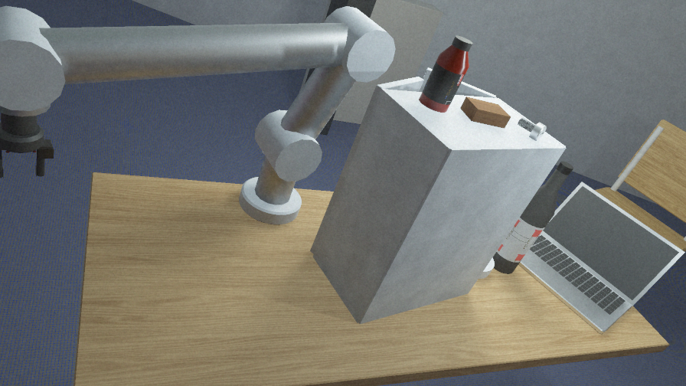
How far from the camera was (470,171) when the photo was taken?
779 mm

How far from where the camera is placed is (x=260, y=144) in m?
1.02

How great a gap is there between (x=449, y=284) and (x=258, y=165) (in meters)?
1.57

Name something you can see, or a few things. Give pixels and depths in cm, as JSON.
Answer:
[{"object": "block", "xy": [485, 112], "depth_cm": 83.9}, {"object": "bottle", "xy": [530, 222], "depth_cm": 113.1}, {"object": "laptop", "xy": [598, 257], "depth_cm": 133.3}]

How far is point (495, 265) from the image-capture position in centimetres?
121.0

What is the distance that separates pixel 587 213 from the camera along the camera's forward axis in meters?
1.37

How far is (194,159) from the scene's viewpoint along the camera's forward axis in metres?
2.28

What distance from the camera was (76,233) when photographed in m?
1.69

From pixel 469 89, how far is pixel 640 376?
176.7cm

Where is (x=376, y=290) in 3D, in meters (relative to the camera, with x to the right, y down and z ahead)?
(0.059, 0.172, 0.873)

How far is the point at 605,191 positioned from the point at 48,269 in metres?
2.35

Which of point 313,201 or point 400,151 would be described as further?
point 313,201

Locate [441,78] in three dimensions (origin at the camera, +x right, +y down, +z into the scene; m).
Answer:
(0.158, -0.184, 0.796)

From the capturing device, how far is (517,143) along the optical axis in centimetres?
82.9

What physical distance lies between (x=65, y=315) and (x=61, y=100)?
1.27 meters

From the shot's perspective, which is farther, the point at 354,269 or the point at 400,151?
the point at 354,269

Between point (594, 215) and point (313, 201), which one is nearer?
point (313, 201)

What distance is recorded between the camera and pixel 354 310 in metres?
0.92
